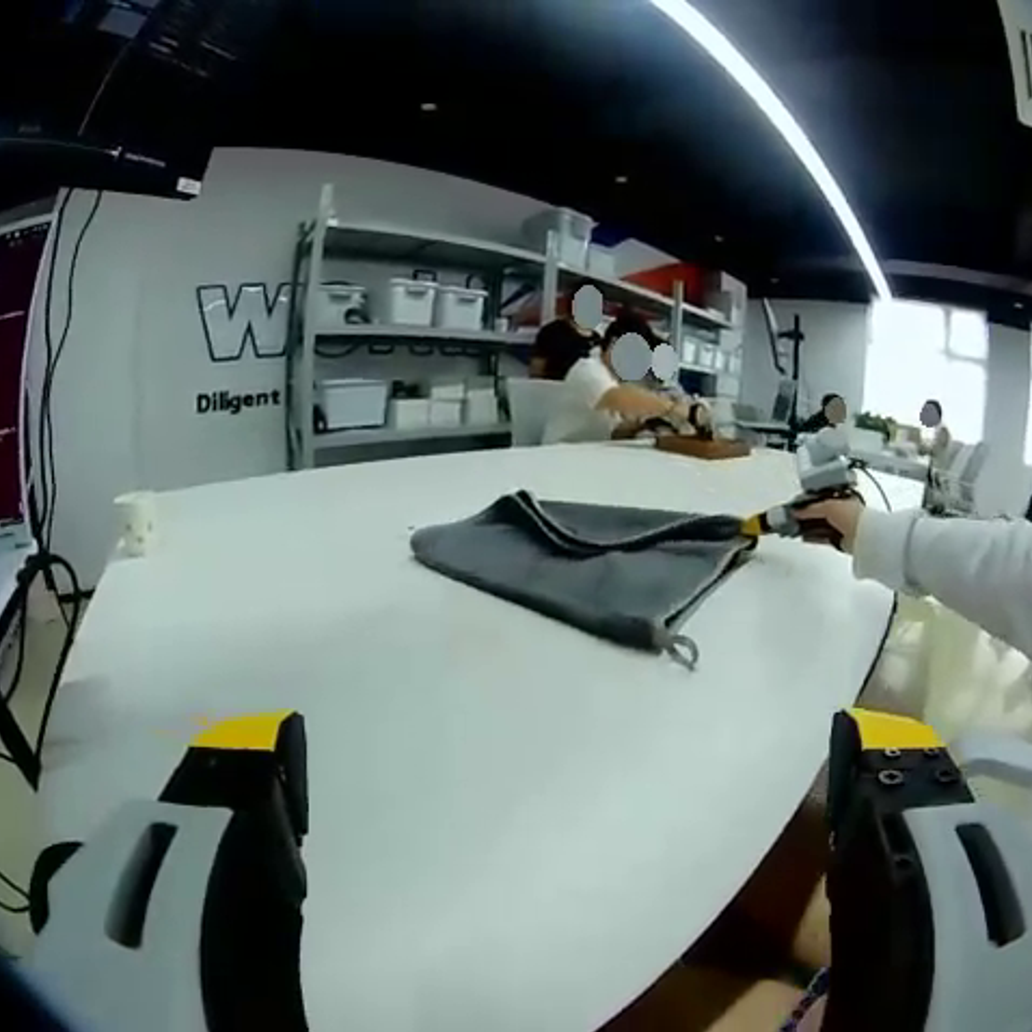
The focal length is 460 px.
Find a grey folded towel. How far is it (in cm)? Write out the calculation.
Position in the image: (586, 566)
Edge pixels: (413, 551), (713, 587)
Size in pixels = √((713 - 413)² + (587 - 551)²) = 302 px
Physical size ≈ 35.4 cm
Depth = focal length × physical size / size in pixels = 460 × 35.4 / 302 = 53.9 cm
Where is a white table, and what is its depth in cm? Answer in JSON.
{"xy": [359, 648], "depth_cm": 34.9}
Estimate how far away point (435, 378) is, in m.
3.020
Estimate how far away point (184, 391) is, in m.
1.835
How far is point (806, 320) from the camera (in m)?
5.285
